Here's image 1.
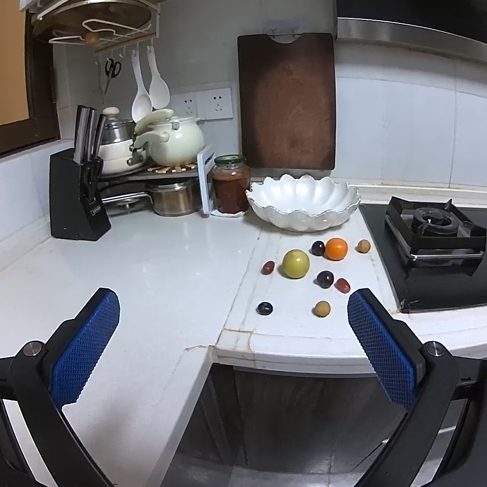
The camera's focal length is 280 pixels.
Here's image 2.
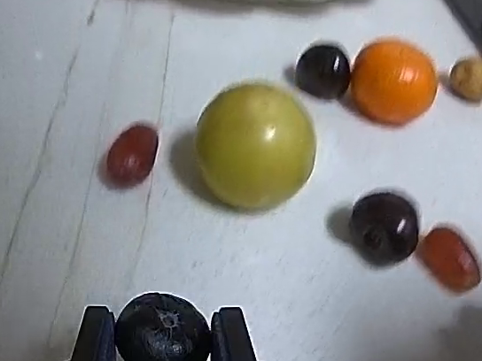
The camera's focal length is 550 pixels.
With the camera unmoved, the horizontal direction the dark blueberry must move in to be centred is right.
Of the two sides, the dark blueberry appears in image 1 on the right.
